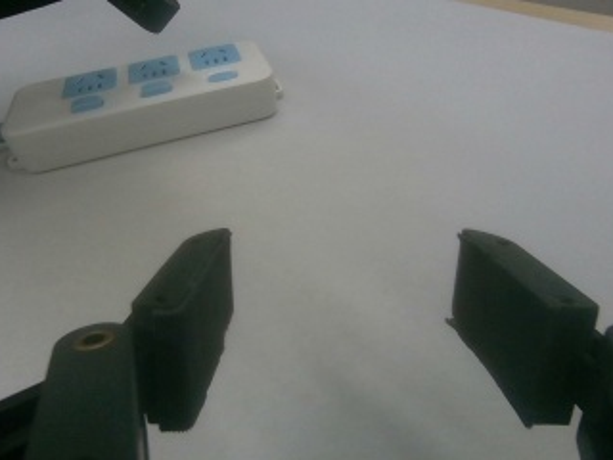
Where along the depth axis is the spot at [328, 173], counting from the camera in centimetres?
23.0 cm, roughly.
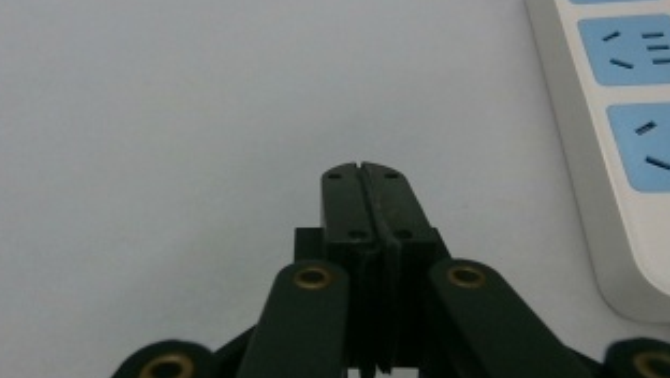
Where along the depth axis is the spot at [372, 41], counting from the camera in centimetres?
22.4 cm, roughly.
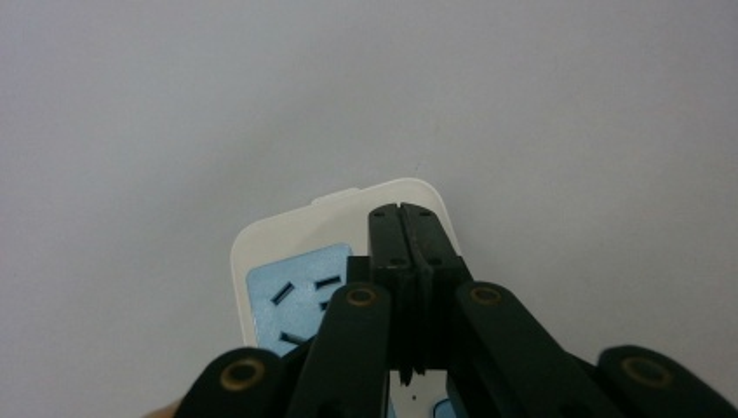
Where along the depth axis is the spot at [241, 249], counting from the camera in centimetres?
12.1 cm, roughly.
